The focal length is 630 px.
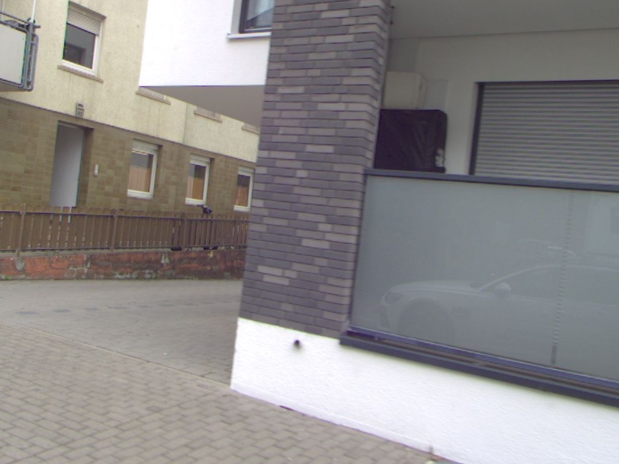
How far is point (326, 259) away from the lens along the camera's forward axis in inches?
185

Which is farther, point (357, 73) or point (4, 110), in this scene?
point (4, 110)

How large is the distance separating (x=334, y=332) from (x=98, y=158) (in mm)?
10663

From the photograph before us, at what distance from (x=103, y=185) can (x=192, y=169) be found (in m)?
5.50

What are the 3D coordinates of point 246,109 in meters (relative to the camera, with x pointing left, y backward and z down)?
(0.90, -8.93, -1.67)

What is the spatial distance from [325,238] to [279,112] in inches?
41.0

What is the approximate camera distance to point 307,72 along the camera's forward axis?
484 cm

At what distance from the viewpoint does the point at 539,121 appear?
19.3ft

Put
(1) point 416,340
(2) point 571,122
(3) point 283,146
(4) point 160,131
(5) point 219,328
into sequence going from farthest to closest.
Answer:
(4) point 160,131, (5) point 219,328, (2) point 571,122, (3) point 283,146, (1) point 416,340

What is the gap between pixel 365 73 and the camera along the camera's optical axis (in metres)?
4.61

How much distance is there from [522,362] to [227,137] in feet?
48.7

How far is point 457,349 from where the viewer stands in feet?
14.1

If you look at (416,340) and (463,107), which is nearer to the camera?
(416,340)

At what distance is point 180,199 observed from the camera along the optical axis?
16.6m

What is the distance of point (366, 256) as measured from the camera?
4.66 meters

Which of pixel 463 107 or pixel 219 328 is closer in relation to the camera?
pixel 463 107

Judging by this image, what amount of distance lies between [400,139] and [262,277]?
6.12 feet

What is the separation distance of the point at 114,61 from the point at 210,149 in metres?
4.15

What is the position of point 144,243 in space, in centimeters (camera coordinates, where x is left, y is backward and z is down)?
(331, -1252, 23)

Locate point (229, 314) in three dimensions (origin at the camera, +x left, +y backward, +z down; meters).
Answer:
(1.15, -9.00, 1.14)

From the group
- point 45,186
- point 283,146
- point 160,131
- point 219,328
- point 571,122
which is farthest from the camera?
point 160,131

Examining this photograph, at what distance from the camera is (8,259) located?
10.9 m

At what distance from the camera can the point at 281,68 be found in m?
4.98
